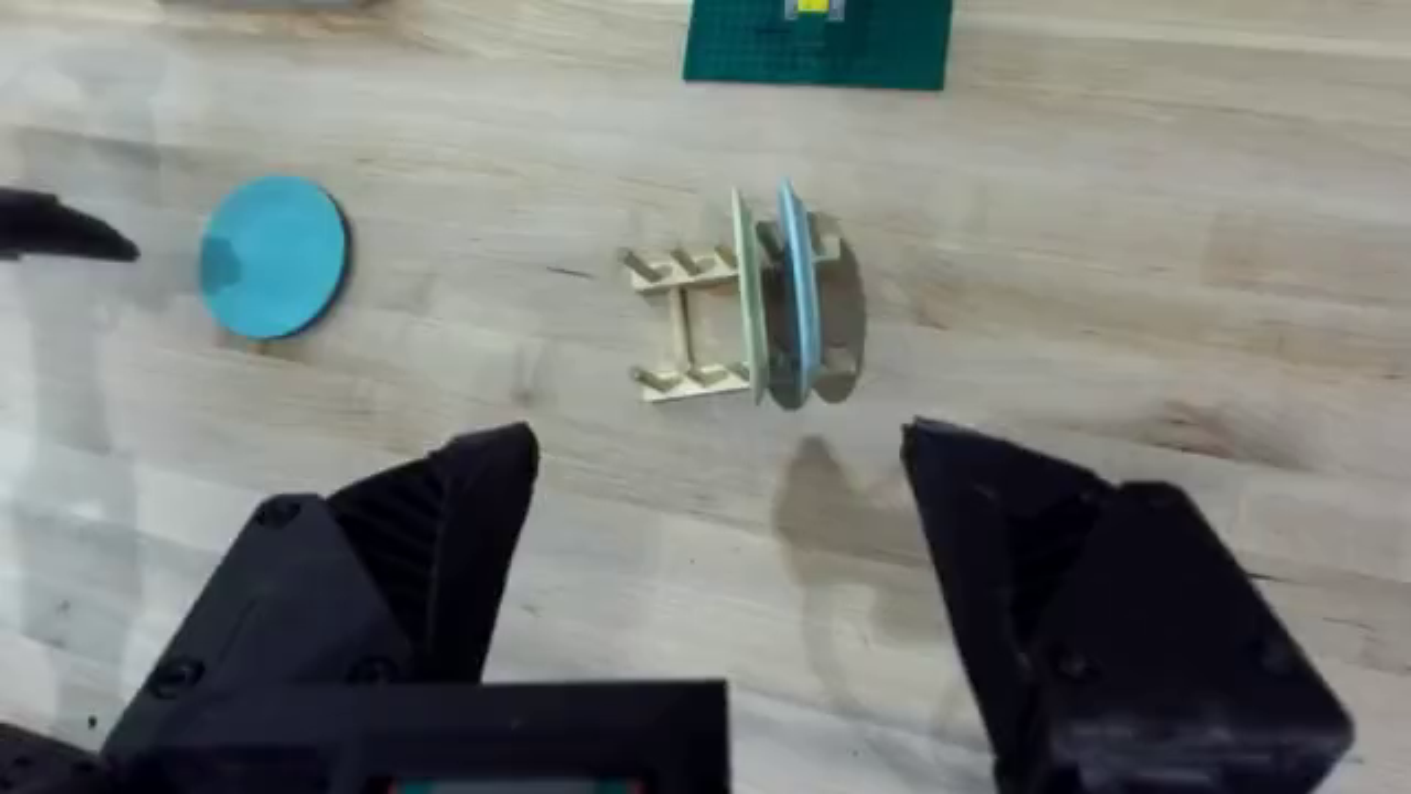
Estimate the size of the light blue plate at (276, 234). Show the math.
Real span ≈ 11.3 cm
Edge pixels: (273, 177), (273, 336)
Apparent span = 336 - 177 = 159 px
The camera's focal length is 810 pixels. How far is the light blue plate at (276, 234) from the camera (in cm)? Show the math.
Distance from the camera = focal length × real span / apparent span = 810 × 11.3 / 159 = 57.6 cm
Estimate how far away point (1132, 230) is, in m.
0.446
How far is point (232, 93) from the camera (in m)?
0.586
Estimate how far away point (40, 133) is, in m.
0.620
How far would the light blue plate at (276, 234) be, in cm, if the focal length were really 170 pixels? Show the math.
Distance from the camera = focal length × real span / apparent span = 170 × 11.3 / 159 = 12.1 cm
